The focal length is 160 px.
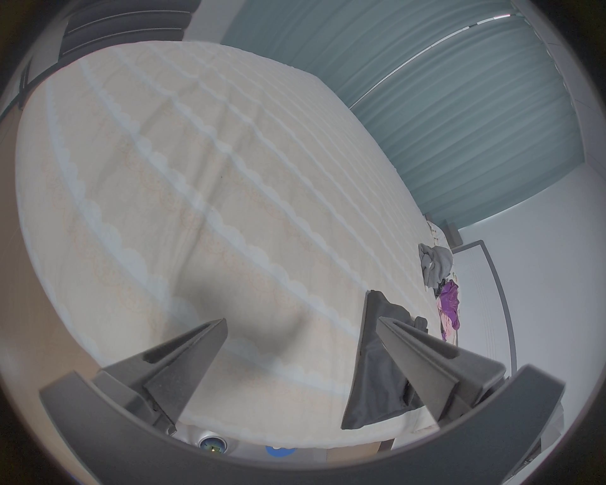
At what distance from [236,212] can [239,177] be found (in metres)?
0.047

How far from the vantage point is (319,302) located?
7.21 inches

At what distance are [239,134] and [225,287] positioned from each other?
198 millimetres

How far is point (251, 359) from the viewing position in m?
0.113

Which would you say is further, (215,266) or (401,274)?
(401,274)

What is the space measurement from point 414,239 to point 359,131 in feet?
2.013

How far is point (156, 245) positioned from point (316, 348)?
177 mm

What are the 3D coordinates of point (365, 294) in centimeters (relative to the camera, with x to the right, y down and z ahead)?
(10.3, 8.5, 24.9)

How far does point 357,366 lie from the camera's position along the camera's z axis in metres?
0.185

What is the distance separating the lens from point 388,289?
306 millimetres

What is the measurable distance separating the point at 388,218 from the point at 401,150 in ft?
4.163

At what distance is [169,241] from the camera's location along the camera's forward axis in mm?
105

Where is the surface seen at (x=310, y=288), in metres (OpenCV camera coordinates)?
(0.009, 0.052, 0.182)

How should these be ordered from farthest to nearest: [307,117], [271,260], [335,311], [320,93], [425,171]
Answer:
[425,171] > [320,93] > [307,117] > [335,311] > [271,260]

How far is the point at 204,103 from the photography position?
166 millimetres

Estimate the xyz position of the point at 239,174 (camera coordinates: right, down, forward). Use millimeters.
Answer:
(-72, -77, 170)

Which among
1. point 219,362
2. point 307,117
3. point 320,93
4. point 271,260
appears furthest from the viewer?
point 320,93

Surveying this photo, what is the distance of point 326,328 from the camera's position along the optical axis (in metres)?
0.175

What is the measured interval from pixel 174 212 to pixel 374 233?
1.163 ft

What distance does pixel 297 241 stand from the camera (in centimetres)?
19.3

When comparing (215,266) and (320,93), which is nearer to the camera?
(215,266)

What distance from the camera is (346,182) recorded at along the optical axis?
34.2cm

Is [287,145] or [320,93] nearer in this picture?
[287,145]
